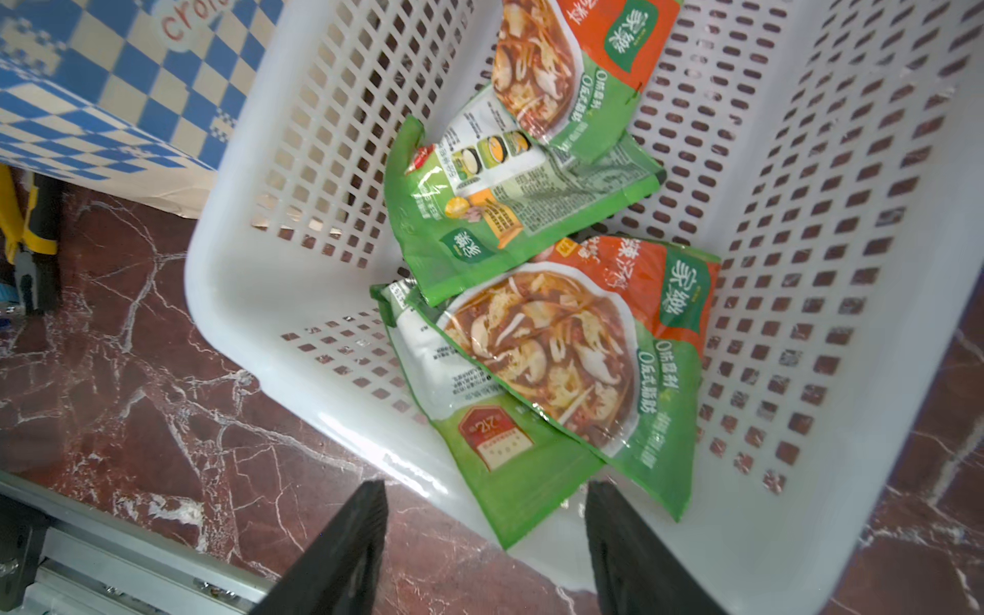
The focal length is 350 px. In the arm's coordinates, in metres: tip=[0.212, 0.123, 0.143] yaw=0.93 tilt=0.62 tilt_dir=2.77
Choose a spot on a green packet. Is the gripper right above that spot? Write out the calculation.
Green packet: at (524, 466)
Where the gripper would land: (503, 459)
Gap right in the picture: about 0.008 m
Gap up in the picture: about -0.002 m
Picture right, in the arm's axes = (cos(yaw), sin(yaw)) = (cos(0.93), sin(0.93)) = (0.598, 0.802)
Picture up, in the arm's axes = (-sin(yaw), cos(yaw)) = (-0.802, 0.598)
Move = gap right * picture right + gap up * picture up = 0.008 * (0.598, 0.802) + (-0.002) * (-0.802, 0.598) = (0.006, 0.005) m
Goal = tip + move = (0.212, 0.123) + (0.006, 0.005) = (0.218, 0.128) m
Length of the move = sqrt(0.006^2 + 0.005^2) = 0.008 m
Lined up (within 0.02 m)? 0.008 < 0.02, so yes
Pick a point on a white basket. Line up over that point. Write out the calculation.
White basket: at (807, 120)
Where the gripper would land: (503, 459)
Gap right in the picture: about 0.150 m
Gap up in the picture: about 0.149 m
Picture right, in the arm's axes = (cos(yaw), sin(yaw)) = (cos(0.93), sin(0.93)) = (0.598, 0.802)
Picture up, in the arm's axes = (-sin(yaw), cos(yaw)) = (-0.802, 0.598)
Move = gap right * picture right + gap up * picture up = 0.150 * (0.598, 0.802) + 0.149 * (-0.802, 0.598) = (-0.030, 0.209) m
Goal = tip + move = (0.212, 0.123) + (-0.030, 0.209) = (0.182, 0.332) m
Length of the move = sqrt((-0.030)^2 + 0.209^2) = 0.211 m
Lined up to begin with (within 0.02 m)? 0.211 >= 0.02, so no
